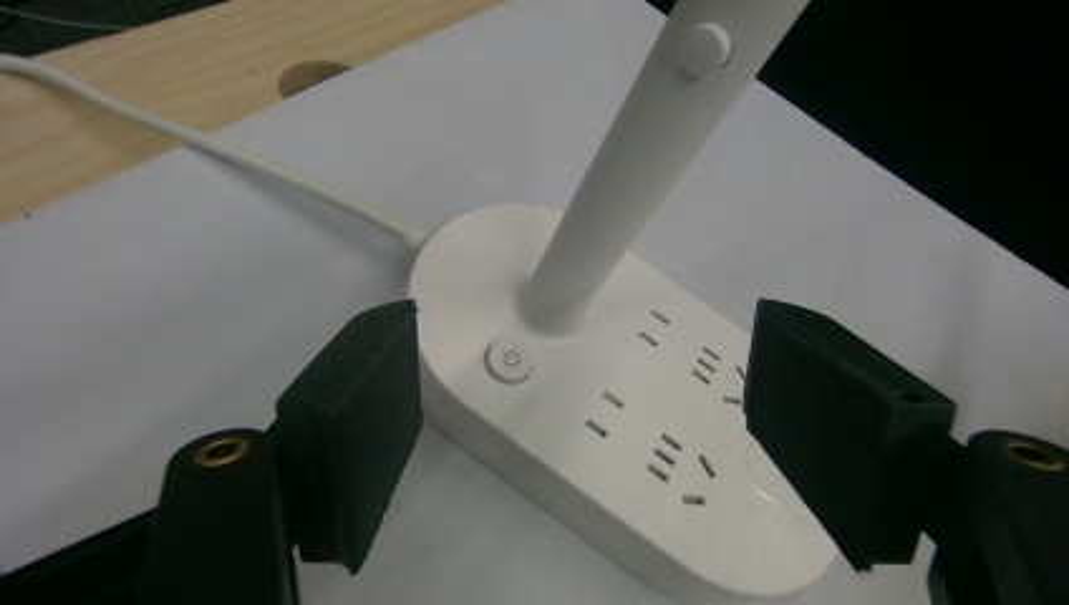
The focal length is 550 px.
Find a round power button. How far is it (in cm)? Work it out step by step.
Pixel: (505, 361)
Endpoints: (490, 347), (525, 376)
Size in pixels = sqrt((525 - 490)**2 + (376 - 347)**2) = 45 px
Real size ~ 1.5 cm
Distance from the camera = focal length * real size / size in pixels = 550 * 1.5 / 45 = 18.3 cm
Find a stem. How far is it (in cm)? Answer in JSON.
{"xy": [631, 190], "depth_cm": 13.7}
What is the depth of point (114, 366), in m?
0.174
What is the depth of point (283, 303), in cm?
20.1
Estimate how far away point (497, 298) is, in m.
0.194
